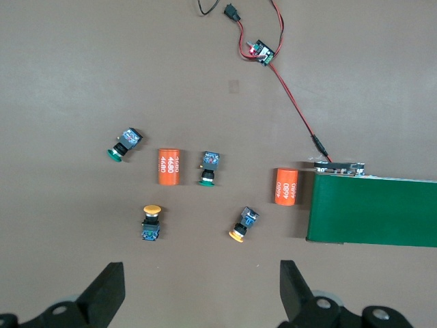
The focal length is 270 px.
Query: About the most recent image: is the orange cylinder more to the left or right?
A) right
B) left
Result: A)
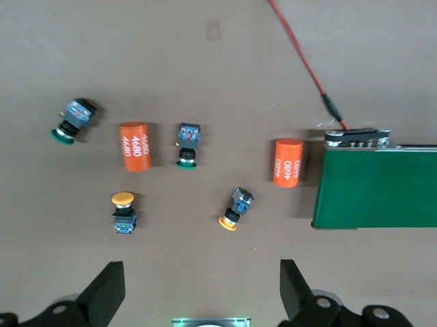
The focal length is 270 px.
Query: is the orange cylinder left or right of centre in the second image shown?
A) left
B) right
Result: A)
